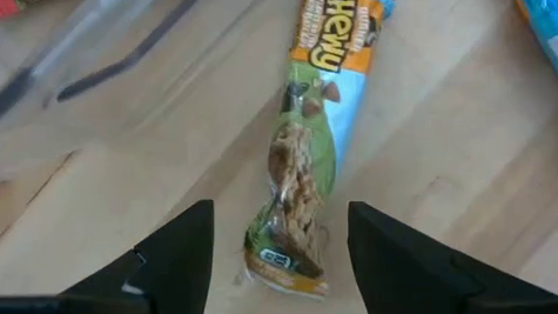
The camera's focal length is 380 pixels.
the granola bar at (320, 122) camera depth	14 centimeters
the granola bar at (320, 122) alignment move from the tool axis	right 2 centimeters, then up 2 centimeters
